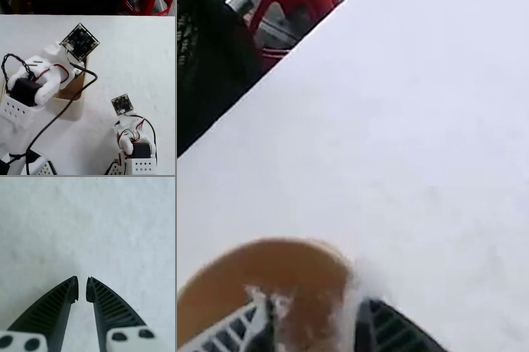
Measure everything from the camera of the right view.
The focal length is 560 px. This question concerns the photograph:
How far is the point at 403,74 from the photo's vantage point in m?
0.452

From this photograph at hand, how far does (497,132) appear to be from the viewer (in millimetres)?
395

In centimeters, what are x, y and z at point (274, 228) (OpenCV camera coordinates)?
(-5.8, 3.9, 41.2)

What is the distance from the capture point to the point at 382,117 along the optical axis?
0.435m

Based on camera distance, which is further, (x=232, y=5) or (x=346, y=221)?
(x=232, y=5)

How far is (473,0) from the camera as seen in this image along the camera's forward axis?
0.469m

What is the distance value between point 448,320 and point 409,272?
39mm

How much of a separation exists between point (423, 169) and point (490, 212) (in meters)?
0.058

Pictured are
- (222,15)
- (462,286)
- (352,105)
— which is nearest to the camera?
(462,286)

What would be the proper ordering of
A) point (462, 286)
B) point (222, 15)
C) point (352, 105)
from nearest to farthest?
1. point (462, 286)
2. point (352, 105)
3. point (222, 15)

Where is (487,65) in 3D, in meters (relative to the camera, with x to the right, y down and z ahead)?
(0.097, -0.080, 0.429)

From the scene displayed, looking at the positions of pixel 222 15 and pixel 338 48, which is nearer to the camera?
pixel 338 48

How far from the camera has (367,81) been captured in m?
0.461

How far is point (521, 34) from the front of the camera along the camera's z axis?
43.4cm

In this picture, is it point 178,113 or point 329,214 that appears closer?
point 329,214

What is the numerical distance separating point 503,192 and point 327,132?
146mm

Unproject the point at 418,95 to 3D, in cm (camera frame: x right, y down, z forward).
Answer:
(4.9, -6.0, 43.6)

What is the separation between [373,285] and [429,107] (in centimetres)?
14.2

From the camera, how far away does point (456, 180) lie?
1.262ft

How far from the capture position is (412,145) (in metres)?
0.412

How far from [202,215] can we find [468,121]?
21.5 centimetres

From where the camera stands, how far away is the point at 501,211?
362 mm

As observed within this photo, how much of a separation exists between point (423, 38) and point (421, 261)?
19.5cm
